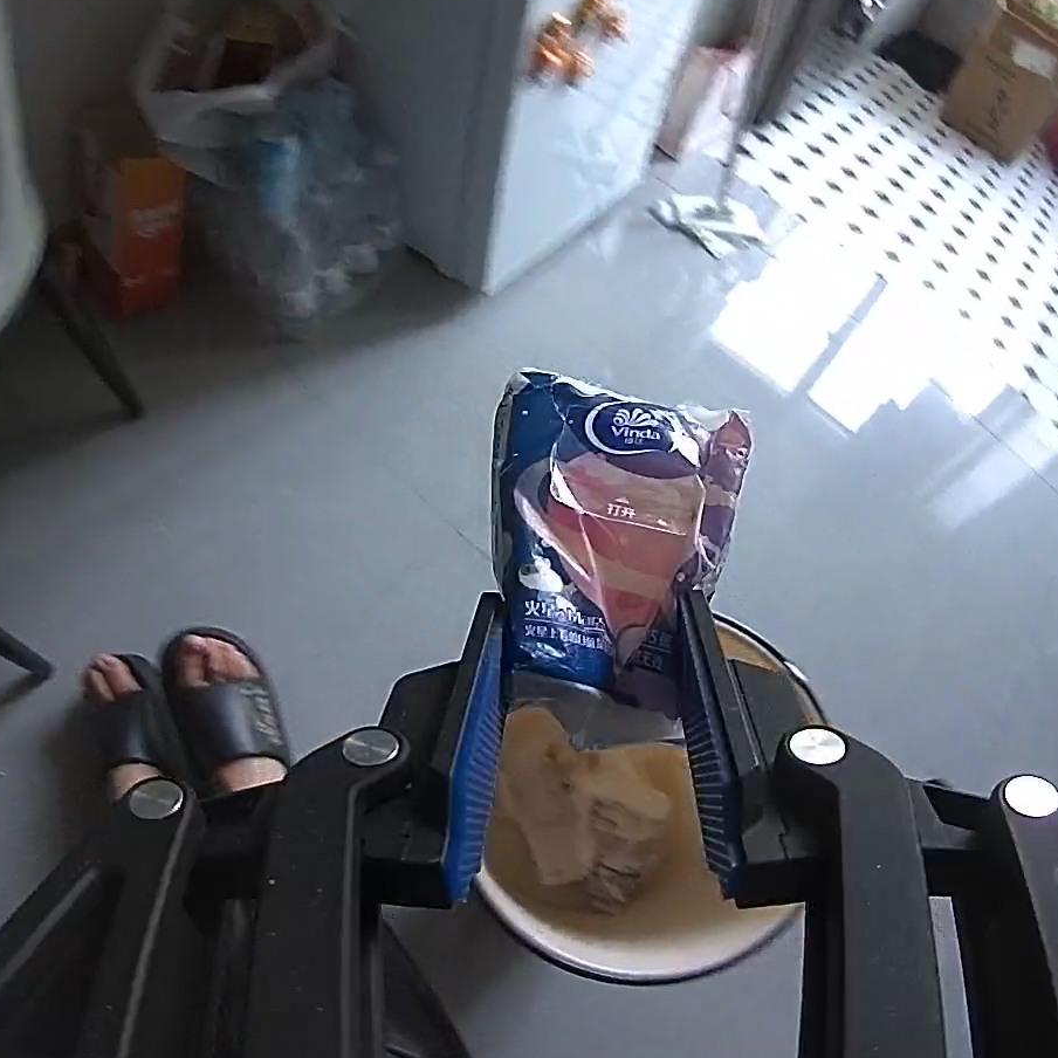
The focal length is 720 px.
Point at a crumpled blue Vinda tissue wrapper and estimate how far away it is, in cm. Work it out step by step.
Location: (617, 502)
Edge pixels: (492, 519), (721, 567)
Size in the image = sqrt((721 - 492)^2 + (567 - 519)^2) = 234 px
True size: about 4.1 cm
Distance from the camera = focal length * true size / size in the image = 720 * 4.1 / 234 = 12.6 cm
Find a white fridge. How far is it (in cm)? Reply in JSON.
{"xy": [600, 33], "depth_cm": 83.4}
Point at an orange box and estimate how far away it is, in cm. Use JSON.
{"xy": [144, 232], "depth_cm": 84.4}
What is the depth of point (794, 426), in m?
1.106
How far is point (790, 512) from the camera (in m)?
1.017
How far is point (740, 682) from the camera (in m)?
0.094
